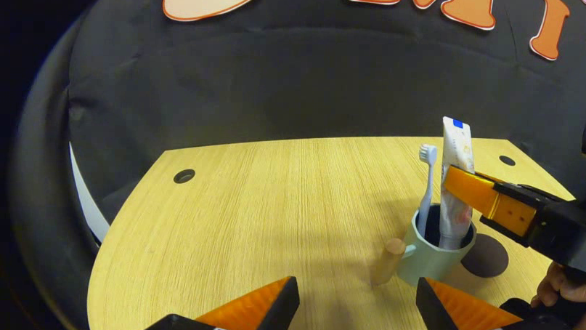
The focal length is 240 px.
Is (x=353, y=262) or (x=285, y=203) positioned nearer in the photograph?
(x=353, y=262)

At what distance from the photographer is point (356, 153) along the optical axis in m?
0.526

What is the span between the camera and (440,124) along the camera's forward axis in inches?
20.81

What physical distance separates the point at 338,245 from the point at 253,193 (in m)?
0.203

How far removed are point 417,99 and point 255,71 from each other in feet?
1.285

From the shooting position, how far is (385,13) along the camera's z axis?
358mm

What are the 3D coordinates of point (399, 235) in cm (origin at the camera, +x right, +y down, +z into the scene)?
(16.4, 12.7, 31.9)

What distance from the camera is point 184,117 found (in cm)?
55.1

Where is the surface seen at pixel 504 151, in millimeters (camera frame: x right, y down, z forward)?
(623, -63, 475)

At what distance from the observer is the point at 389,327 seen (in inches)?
7.68

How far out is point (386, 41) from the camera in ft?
1.316

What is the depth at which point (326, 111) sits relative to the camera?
531 millimetres

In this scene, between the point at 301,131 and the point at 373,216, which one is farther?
the point at 301,131

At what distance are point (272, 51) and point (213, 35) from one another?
5.88 inches

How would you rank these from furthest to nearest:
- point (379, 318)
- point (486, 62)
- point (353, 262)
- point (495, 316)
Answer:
1. point (486, 62)
2. point (353, 262)
3. point (379, 318)
4. point (495, 316)

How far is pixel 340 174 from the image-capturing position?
1.527ft

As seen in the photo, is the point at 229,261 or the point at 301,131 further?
the point at 301,131

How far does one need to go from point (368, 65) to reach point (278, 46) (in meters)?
0.202

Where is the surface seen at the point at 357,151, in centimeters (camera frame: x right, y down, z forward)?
(15.3, -3.7, 53.2)

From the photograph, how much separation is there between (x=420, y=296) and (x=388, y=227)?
241 mm

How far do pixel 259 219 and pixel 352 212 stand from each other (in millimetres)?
161

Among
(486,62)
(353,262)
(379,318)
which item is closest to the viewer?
(379,318)

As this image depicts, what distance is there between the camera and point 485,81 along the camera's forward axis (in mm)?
418
